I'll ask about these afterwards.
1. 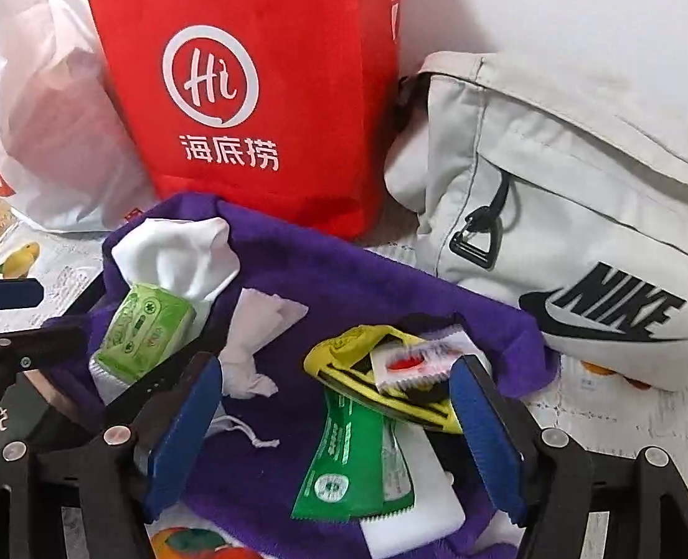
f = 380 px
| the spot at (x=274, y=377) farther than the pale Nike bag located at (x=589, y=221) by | 0.070 metres |
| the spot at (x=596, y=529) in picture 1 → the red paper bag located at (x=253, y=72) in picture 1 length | 0.389 metres |
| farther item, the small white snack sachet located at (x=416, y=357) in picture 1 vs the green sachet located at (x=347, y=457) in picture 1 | the small white snack sachet |
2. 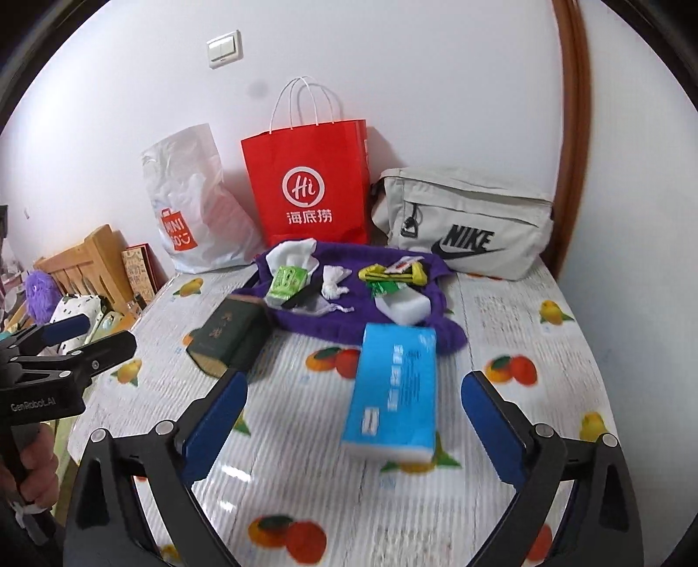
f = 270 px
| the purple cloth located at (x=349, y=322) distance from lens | 0.366 metres |
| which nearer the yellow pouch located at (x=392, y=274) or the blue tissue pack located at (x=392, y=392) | the blue tissue pack |
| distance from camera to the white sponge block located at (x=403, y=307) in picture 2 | 0.366 metres |
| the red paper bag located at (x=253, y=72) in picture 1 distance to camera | 0.224 metres |
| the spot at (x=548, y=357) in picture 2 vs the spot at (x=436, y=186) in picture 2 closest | the spot at (x=548, y=357) in picture 2 |
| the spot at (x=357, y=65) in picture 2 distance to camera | 0.403 metres |
